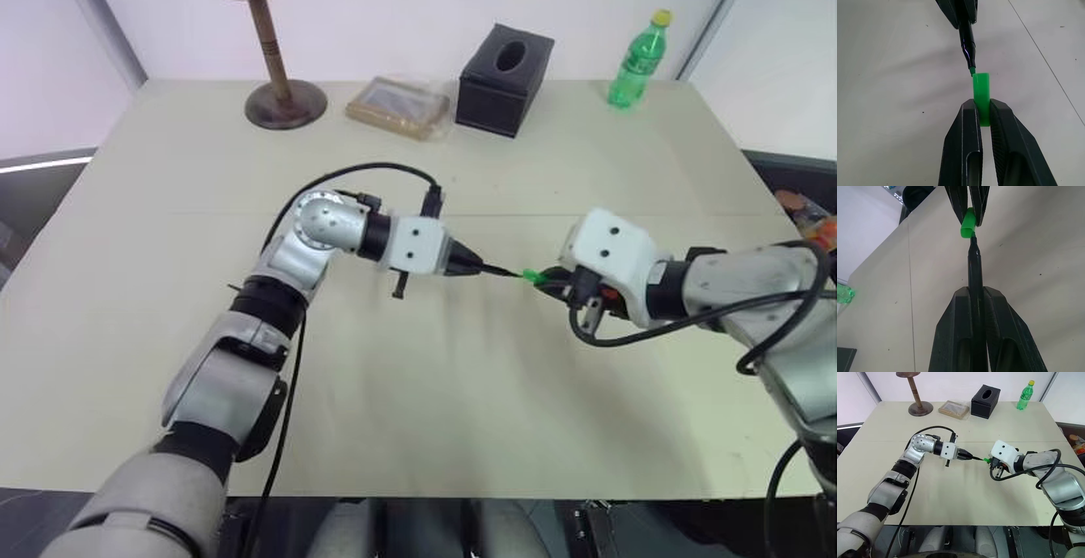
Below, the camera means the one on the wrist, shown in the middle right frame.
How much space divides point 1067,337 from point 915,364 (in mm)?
199

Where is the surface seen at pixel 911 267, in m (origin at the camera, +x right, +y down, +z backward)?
(-0.115, -0.030, -0.359)

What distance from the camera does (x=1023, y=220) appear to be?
21.5cm

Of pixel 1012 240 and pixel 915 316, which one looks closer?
pixel 1012 240

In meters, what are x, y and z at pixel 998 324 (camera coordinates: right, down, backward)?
(0.016, 0.018, -0.063)

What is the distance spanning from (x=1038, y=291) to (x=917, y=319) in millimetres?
194

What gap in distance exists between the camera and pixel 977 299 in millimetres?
87

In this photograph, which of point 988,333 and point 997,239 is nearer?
point 988,333

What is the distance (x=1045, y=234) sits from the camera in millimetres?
185

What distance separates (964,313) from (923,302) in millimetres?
218

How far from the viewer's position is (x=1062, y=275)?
6.04 inches

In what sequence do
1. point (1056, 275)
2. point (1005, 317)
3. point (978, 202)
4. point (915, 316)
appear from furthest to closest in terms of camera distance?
point (915, 316) → point (1056, 275) → point (978, 202) → point (1005, 317)

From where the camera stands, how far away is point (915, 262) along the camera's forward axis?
1.173 ft

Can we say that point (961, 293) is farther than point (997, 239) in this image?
No

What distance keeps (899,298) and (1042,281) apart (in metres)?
0.279

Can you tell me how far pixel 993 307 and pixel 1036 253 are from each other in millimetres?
140

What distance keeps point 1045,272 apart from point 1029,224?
0.079m

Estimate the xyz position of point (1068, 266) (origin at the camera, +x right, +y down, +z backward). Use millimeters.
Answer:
(110, -14, -154)

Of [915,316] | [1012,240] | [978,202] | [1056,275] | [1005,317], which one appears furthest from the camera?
[915,316]

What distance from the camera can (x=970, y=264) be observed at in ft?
0.335

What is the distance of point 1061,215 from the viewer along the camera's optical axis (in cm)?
18.3

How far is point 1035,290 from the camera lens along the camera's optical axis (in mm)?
162

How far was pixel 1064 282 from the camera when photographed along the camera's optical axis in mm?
149
